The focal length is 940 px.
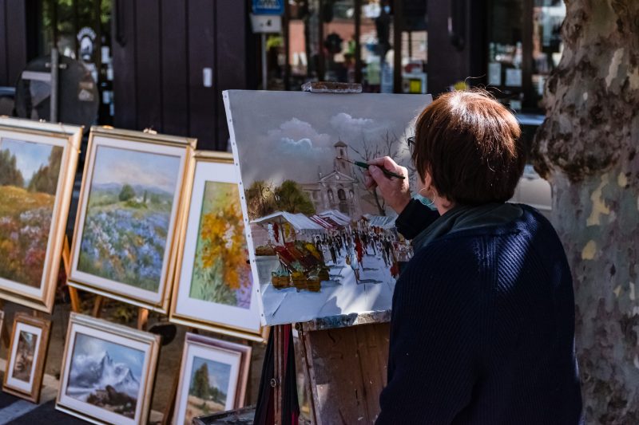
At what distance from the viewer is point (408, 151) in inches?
115

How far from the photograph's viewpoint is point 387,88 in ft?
30.7

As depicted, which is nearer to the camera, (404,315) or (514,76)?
(404,315)

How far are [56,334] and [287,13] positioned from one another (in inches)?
210

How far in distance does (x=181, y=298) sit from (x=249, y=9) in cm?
653

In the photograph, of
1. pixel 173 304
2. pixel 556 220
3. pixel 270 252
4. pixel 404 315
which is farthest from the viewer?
pixel 173 304

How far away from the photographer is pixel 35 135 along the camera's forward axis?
455 centimetres

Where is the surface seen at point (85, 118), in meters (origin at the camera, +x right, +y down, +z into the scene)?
(-1.96, -0.79, 7.86)

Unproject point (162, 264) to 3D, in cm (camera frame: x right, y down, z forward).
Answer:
(-66, 22, 395)

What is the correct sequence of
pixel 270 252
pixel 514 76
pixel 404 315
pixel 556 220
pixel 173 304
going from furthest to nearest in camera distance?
pixel 514 76, pixel 173 304, pixel 556 220, pixel 270 252, pixel 404 315

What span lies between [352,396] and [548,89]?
4.39ft

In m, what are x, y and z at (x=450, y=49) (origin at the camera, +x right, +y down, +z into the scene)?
(1.16, -1.44, 8.26)

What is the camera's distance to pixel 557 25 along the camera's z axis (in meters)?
8.02

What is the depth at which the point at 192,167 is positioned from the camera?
3.87 m

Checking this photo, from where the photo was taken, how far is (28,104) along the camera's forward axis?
862cm

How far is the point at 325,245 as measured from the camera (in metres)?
2.69

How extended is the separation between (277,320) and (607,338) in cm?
125

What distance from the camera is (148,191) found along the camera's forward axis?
403 cm

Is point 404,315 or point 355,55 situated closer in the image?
point 404,315

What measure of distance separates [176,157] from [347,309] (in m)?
1.57

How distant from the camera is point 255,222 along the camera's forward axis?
103 inches

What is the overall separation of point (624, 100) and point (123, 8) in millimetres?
8728

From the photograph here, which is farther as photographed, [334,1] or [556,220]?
[334,1]
